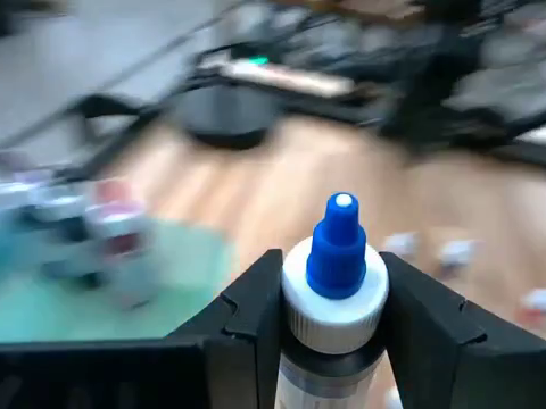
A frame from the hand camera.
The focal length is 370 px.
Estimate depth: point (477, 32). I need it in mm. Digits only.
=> 366
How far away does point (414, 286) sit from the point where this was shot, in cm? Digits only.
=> 7.8
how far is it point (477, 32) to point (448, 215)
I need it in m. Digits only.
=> 0.212
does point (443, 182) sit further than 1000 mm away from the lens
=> no
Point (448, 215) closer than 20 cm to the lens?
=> no
